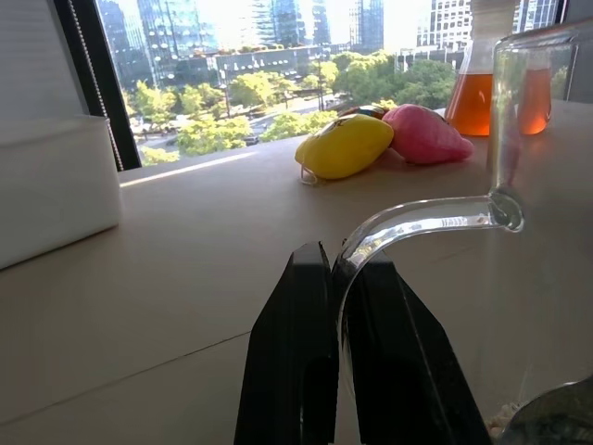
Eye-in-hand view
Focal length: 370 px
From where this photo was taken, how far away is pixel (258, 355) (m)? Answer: 0.064 metres or so.
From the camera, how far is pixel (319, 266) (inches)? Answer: 3.1 inches.
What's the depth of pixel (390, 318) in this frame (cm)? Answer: Roughly 6.7 centimetres.
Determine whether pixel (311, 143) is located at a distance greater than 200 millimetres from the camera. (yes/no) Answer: yes
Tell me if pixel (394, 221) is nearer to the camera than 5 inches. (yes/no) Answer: yes
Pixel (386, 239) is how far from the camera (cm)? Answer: Approximately 8.5 centimetres.
